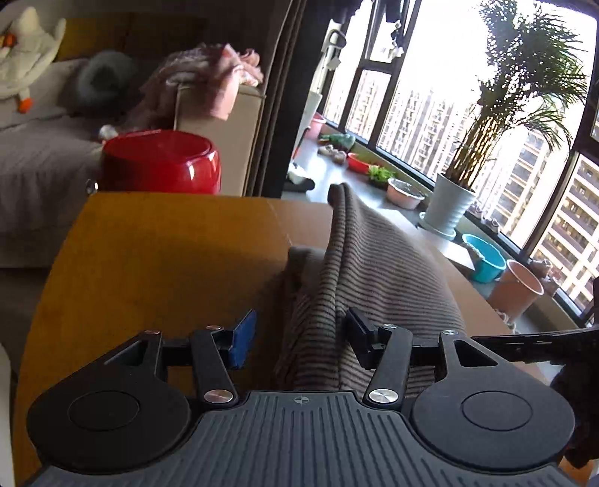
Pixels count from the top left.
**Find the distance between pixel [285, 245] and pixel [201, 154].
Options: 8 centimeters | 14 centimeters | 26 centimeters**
26 centimeters

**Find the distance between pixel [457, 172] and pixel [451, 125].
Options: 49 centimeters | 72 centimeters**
72 centimeters

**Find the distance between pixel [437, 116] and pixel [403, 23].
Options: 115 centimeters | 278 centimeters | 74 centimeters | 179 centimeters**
115 centimeters

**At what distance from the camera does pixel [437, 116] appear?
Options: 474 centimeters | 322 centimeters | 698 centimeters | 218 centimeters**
218 centimeters

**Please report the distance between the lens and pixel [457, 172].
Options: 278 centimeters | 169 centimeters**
169 centimeters

